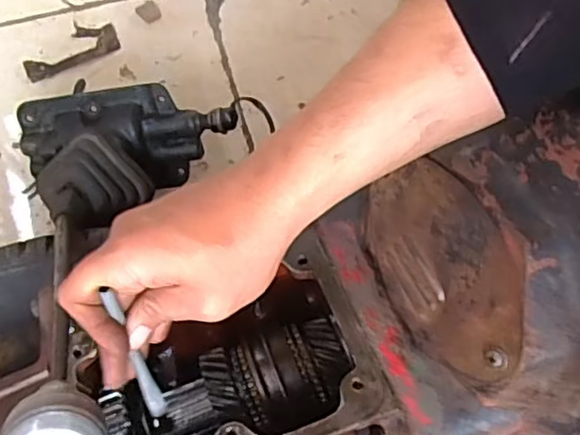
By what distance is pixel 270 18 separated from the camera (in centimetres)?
91.5

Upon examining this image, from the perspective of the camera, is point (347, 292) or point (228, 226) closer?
point (228, 226)

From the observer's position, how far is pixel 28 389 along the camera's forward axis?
1.361ft

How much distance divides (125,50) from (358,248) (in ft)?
1.885

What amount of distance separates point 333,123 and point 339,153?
0.015m

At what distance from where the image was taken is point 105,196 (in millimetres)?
606

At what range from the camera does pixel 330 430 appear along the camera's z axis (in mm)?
372

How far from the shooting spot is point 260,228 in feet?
1.052

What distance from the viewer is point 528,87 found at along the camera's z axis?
31.3 cm

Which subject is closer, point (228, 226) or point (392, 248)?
point (228, 226)

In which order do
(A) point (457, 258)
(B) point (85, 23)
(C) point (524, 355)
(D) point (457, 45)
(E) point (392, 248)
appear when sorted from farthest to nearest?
(B) point (85, 23) → (E) point (392, 248) → (A) point (457, 258) → (C) point (524, 355) → (D) point (457, 45)

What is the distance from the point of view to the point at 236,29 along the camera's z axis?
90.1 cm

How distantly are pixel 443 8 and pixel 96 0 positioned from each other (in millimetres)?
741

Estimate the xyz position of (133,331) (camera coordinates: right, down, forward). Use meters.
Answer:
(-0.088, 0.064, 0.338)

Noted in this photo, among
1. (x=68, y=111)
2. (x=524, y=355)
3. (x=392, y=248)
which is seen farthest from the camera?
(x=68, y=111)

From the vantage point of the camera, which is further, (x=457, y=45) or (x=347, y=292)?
(x=347, y=292)

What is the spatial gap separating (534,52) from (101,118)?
20.06 inches

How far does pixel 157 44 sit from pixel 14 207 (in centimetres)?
30.7

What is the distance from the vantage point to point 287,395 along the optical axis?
43.0 centimetres

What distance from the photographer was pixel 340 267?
43.2 cm

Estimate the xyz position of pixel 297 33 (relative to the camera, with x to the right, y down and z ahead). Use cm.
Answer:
(1.0, -27.0, 90.7)

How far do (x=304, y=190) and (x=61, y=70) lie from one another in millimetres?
650

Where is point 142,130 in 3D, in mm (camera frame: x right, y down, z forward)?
(-170, -101, 696)
